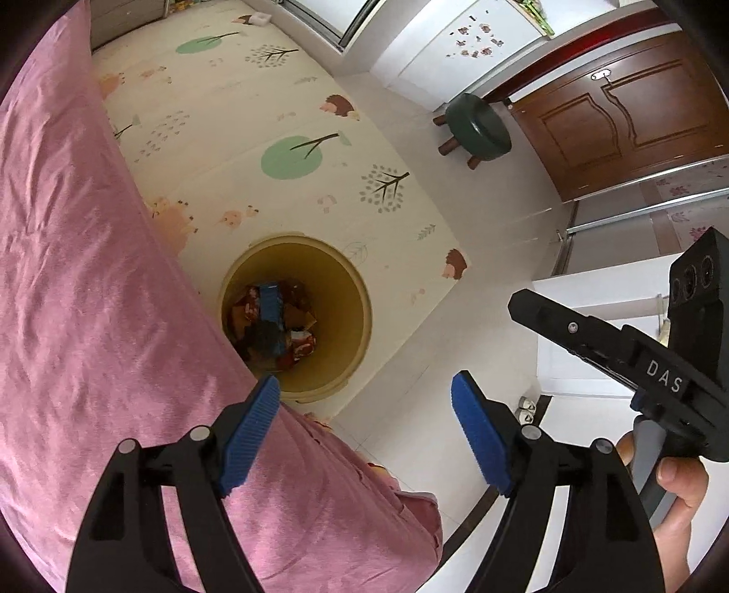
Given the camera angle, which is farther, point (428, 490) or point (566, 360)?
point (566, 360)

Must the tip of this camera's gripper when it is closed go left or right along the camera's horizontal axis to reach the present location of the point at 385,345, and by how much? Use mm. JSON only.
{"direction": "right", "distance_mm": 60}

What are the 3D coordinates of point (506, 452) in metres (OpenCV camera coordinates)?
(0.042, 0.044, 0.068)

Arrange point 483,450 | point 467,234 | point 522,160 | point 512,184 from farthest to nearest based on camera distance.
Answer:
point 522,160, point 512,184, point 467,234, point 483,450

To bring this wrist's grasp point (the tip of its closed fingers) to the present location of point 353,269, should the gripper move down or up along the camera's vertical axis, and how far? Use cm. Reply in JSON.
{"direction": "up", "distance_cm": 10.0}

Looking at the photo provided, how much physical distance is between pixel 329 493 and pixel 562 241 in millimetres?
1886

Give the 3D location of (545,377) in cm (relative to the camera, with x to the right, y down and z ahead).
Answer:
(97.9, 39.8, 126.7)

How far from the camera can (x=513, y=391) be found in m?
1.16

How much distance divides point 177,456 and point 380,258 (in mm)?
841

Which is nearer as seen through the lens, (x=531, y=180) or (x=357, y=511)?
(x=357, y=511)

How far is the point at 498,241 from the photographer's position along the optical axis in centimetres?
121.0

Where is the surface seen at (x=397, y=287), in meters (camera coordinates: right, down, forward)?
(0.103, -0.057, 0.893)

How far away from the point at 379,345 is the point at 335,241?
13.31 inches

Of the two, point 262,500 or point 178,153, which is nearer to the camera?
point 262,500

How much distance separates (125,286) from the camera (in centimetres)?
15.4

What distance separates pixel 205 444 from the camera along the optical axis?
67mm

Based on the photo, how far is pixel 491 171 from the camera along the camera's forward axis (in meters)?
1.29

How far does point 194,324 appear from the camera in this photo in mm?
197

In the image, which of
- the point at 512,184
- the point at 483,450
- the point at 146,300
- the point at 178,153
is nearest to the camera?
the point at 483,450

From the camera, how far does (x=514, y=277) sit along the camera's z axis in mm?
1250

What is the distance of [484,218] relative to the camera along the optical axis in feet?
3.86

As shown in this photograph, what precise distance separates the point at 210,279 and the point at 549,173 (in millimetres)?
2406

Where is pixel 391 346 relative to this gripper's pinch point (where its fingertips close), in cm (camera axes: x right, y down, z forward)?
(8.1, 9.4, 73.0)

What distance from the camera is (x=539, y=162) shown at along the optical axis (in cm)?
171.7

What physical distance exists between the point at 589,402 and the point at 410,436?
1008mm

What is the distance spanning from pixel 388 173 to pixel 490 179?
2.299 feet

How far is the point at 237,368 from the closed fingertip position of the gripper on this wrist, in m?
0.14
